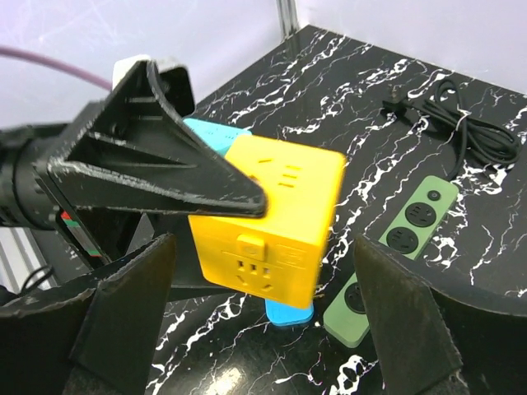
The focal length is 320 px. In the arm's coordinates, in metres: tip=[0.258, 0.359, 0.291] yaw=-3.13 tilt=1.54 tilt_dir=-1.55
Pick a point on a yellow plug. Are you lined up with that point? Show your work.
Yellow plug: at (268, 257)
Going straight down, the gripper lands at: (262, 242)
Gap right in the picture ~ 0.003 m
Gap up in the picture ~ -0.011 m
Picture right, in the arm's axes = (cos(yaw), sin(yaw)) = (cos(-3.13), sin(-3.13)) = (-1.000, -0.012)
Picture up, in the arm's axes = (-sin(yaw), cos(yaw)) = (0.012, -1.000)
Move = gap right * picture right + gap up * picture up = 0.003 * (-1.000, -0.012) + (-0.011) * (0.012, -1.000) = (-0.003, 0.011) m
Target = tip + move = (0.258, 0.359) + (-0.003, 0.011) = (0.255, 0.370) m
Distance to move = sqrt((-0.003)**2 + 0.011**2) = 0.011 m
Lined up (within 0.02 m)? 0.011 < 0.02, so yes
